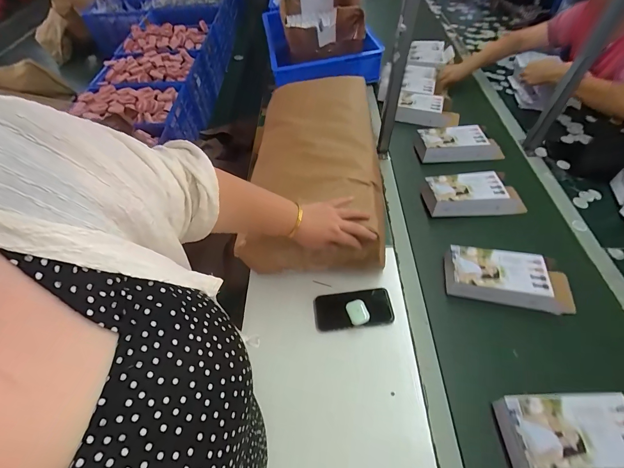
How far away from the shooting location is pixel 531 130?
0.863 metres

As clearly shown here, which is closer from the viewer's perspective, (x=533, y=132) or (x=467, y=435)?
(x=467, y=435)

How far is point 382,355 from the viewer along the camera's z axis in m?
0.591

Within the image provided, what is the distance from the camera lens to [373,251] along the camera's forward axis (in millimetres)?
639

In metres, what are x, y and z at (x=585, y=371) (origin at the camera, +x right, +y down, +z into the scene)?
(0.535, 0.268, 0.598)

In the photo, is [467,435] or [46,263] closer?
[46,263]

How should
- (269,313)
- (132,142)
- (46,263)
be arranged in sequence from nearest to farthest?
(46,263)
(132,142)
(269,313)

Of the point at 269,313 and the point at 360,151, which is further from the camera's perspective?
the point at 360,151

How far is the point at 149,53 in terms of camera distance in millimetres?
1707

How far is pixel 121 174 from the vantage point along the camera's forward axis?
259mm

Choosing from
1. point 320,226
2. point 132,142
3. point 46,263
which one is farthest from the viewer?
point 320,226

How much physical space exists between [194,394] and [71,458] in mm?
75

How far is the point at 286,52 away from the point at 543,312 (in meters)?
1.037

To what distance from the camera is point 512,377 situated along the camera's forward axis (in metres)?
0.662

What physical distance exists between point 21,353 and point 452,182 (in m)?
0.810

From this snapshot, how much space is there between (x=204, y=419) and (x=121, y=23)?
2601mm

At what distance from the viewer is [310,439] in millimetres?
530

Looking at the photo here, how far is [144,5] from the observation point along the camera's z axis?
196.9 centimetres

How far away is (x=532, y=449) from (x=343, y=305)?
36.3 cm

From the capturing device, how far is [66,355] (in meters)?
0.185

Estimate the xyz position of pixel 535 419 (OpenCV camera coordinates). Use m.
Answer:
(0.347, 0.289, 0.476)

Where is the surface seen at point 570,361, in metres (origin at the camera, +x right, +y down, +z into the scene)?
(0.516, 0.254, 0.611)

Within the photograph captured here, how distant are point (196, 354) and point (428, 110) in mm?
989
